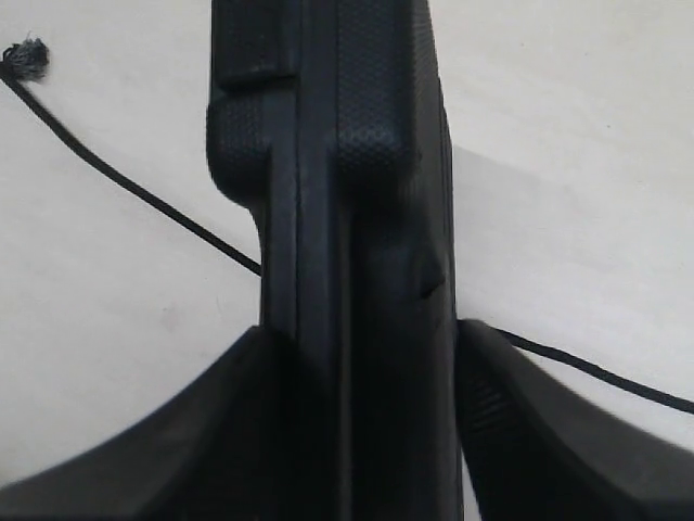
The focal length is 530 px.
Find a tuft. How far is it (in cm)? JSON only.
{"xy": [25, 59], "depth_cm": 37.1}
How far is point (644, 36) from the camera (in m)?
0.32
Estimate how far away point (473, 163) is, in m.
0.32
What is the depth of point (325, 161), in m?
0.11
